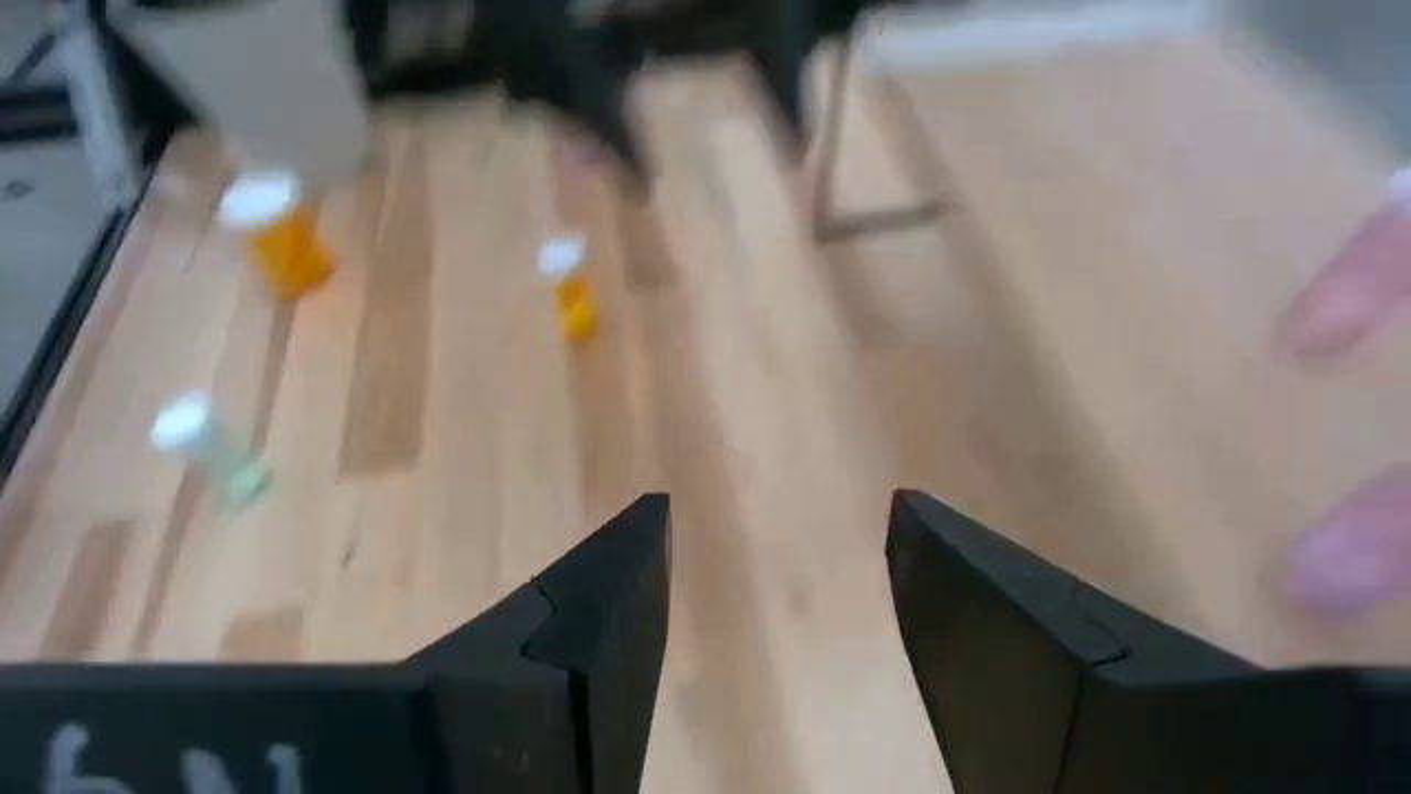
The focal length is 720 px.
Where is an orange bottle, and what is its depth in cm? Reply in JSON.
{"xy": [261, 212], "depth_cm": 44.0}
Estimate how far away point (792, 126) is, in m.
0.21
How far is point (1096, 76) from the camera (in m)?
0.35
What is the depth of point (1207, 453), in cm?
22.0
